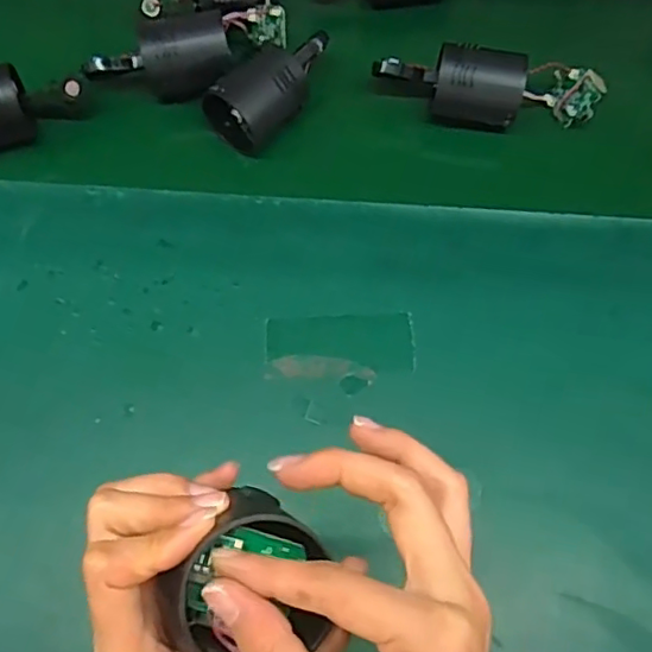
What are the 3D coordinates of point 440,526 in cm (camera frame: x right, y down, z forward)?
(3.8, 6.6, 22.4)

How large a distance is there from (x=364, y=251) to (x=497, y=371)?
0.13 metres

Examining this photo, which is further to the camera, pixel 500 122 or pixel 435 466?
pixel 500 122

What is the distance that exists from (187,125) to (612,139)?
71.4cm

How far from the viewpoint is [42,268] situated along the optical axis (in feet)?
1.60

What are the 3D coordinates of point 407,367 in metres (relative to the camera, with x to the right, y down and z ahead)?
(0.055, 0.028, 0.459)

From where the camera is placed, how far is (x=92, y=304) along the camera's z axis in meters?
0.47

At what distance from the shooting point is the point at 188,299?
476mm

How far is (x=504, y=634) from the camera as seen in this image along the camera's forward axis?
399 mm

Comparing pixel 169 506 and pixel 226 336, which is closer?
pixel 169 506

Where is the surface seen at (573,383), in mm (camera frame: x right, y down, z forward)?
(170, 39, 465)

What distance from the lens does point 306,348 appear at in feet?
1.52

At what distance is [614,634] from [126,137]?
50.6 cm

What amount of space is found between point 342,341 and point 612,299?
19.9cm

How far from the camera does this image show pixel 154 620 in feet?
0.78

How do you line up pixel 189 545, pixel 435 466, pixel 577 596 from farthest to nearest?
pixel 577 596, pixel 435 466, pixel 189 545

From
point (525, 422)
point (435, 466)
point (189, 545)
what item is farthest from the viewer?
point (525, 422)

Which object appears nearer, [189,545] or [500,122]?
[189,545]

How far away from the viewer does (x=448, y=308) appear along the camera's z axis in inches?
18.71

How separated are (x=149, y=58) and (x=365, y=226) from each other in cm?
21.1

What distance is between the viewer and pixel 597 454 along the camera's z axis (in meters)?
0.45

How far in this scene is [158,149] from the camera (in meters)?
0.58

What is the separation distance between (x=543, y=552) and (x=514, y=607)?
0.04 m
